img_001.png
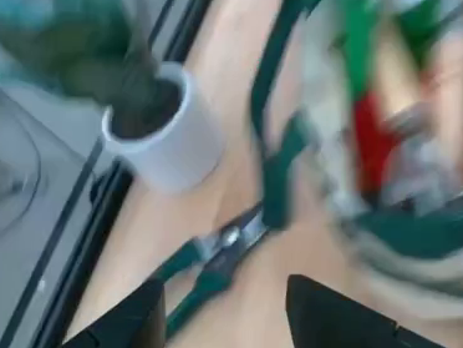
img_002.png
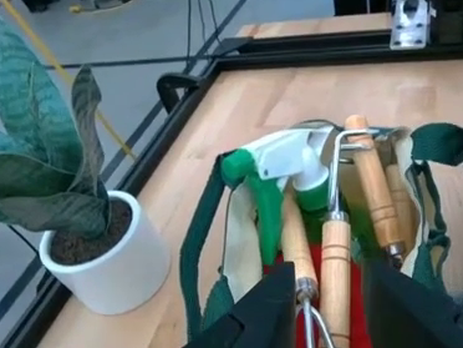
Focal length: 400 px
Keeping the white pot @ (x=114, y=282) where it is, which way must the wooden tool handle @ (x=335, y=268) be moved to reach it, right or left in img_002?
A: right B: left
B: left
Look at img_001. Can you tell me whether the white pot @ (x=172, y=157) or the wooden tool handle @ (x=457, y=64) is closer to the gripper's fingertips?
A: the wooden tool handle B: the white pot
A: the wooden tool handle
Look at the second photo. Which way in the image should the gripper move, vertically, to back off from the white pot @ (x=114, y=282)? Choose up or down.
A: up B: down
A: up
